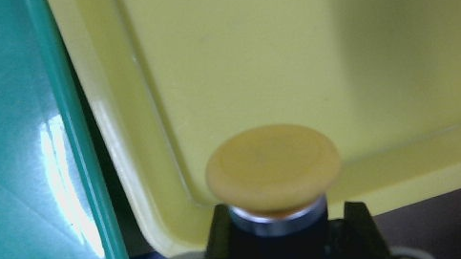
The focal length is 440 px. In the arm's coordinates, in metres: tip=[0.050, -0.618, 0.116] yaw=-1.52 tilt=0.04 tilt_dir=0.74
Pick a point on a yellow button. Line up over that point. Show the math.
Yellow button: at (272, 169)
Going straight down, the gripper lands at: (289, 229)
Error right in the picture ≈ -0.006 m
Error up in the picture ≈ 0.029 m
Picture right, in the arm's axes = (cos(yaw), sin(yaw)) = (cos(-1.52), sin(-1.52)) = (0.051, -0.999)
Picture up, in the arm's axes = (-sin(yaw), cos(yaw)) = (0.999, 0.051)
Move = error right · picture right + error up · picture up = -0.006 · (0.051, -0.999) + 0.029 · (0.999, 0.051) = (0.029, 0.007) m
Goal = tip + move = (0.050, -0.618) + (0.029, 0.007) = (0.079, -0.611) m
Distance to move = √(0.029² + 0.007²) = 0.030 m
Lined up to begin with (within 0.02 m)? 0.030 ≥ 0.02, so no
